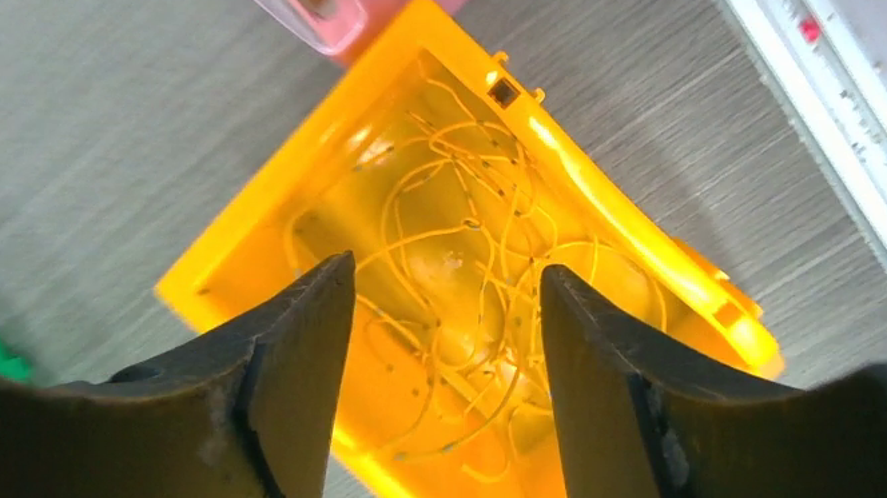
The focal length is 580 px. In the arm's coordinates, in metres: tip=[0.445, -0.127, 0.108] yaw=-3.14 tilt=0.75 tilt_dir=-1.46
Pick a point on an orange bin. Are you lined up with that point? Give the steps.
Orange bin: at (430, 176)
Going straight down, the gripper lands at: (470, 217)
Error right in the picture ~ -0.016 m
Error up in the picture ~ 0.016 m
Picture right, in the arm's axes = (cos(yaw), sin(yaw)) = (cos(-3.14), sin(-3.14)) = (-1.000, -0.002)
Picture up, in the arm's axes = (-sin(yaw), cos(yaw)) = (0.002, -1.000)
Move = error right * picture right + error up * picture up = -0.016 * (-1.000, -0.002) + 0.016 * (0.002, -1.000) = (0.016, -0.016) m
Goal = tip + move = (0.445, -0.127) + (0.016, -0.016) = (0.461, -0.143) m
Distance to move = sqrt(0.016**2 + (-0.016)**2) = 0.023 m
Lined up (within 0.02 m)? 0.023 >= 0.02, so no
